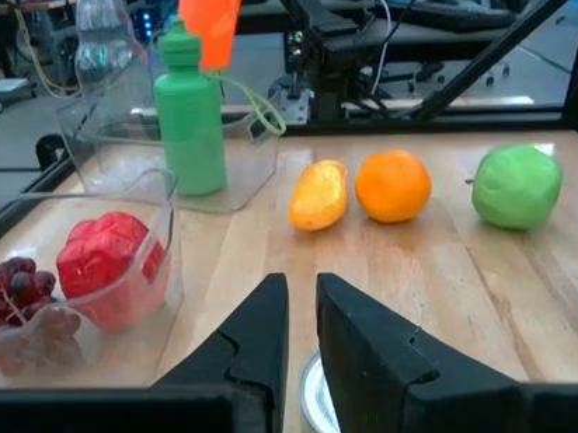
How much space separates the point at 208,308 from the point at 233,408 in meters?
0.36

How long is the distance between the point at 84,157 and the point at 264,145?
8.71 inches

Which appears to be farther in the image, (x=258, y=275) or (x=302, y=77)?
(x=302, y=77)

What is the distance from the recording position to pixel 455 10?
109.1 centimetres

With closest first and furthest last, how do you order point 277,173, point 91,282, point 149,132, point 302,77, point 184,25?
1. point 91,282
2. point 184,25
3. point 149,132
4. point 277,173
5. point 302,77

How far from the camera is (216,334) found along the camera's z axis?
2.89 inches

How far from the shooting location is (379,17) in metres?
1.19

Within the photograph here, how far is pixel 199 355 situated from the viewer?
0.217 ft

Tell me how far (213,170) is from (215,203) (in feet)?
0.14

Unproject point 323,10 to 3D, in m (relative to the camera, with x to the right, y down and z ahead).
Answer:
(0.050, -0.306, 0.672)

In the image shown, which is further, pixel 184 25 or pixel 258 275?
pixel 184 25

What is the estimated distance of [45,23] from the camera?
3.83 meters

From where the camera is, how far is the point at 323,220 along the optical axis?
1.482ft

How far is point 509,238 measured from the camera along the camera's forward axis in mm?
453

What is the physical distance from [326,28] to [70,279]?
1.648 ft

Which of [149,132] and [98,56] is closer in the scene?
[98,56]

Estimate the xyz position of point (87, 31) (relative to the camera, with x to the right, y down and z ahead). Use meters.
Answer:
(-0.216, -0.199, 0.469)

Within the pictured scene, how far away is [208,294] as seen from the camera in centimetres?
39.4

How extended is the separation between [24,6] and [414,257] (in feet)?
14.58

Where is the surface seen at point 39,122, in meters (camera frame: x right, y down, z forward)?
(-1.980, -0.747, 3.458)

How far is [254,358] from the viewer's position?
6.6 cm

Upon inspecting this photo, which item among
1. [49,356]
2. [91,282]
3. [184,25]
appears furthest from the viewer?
[184,25]

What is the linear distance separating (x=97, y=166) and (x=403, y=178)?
0.36 m
